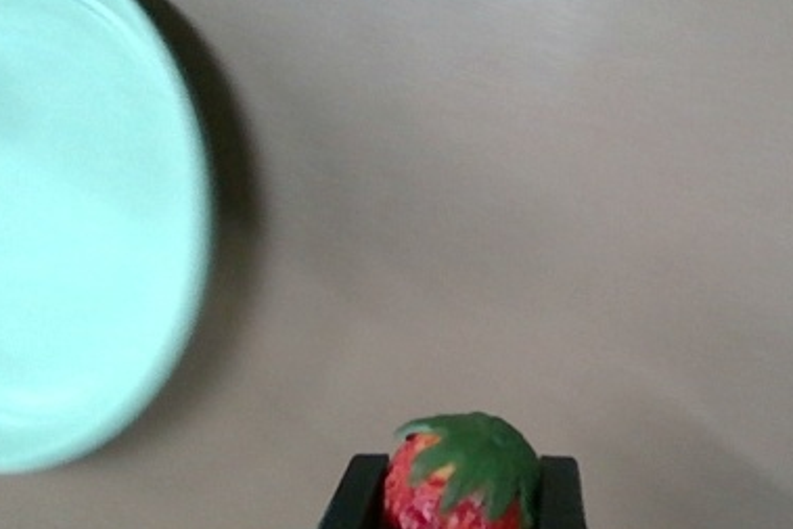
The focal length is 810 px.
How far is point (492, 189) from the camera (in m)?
0.266
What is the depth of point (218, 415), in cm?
29.6
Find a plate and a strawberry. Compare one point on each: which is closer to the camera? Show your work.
Plate: at (26, 228), depth ≈ 30.2 cm
Strawberry: at (461, 479), depth ≈ 13.2 cm
Depths: 13.2 < 30.2
Closer: strawberry
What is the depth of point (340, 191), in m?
0.278
